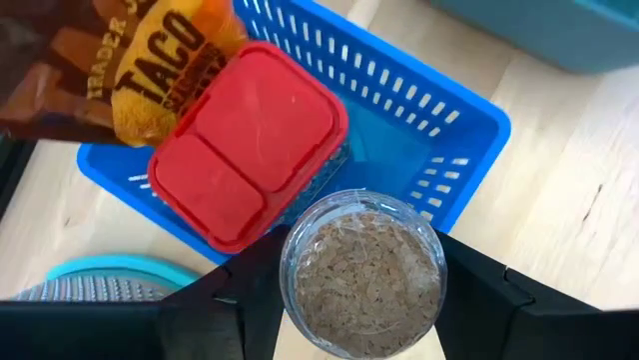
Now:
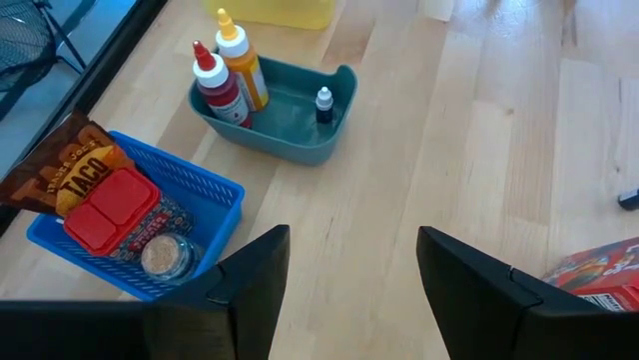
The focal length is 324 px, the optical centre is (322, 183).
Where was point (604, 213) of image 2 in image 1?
out of view
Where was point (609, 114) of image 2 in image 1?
out of view
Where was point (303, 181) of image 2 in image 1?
[554, 103]
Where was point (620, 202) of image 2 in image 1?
out of view
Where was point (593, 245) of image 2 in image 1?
out of view
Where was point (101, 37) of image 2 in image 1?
out of view
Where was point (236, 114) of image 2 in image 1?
out of view
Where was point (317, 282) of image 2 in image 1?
hidden
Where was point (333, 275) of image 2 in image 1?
[585, 287]
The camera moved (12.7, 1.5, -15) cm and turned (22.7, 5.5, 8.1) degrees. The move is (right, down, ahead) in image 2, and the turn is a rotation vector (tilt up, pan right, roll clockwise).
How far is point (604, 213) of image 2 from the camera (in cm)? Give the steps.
In image 1: out of view, so can't triangulate
Estimated depth ≈ 32.2 cm
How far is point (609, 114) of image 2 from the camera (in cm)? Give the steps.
In image 1: out of view, so can't triangulate
Estimated depth ≈ 36.6 cm
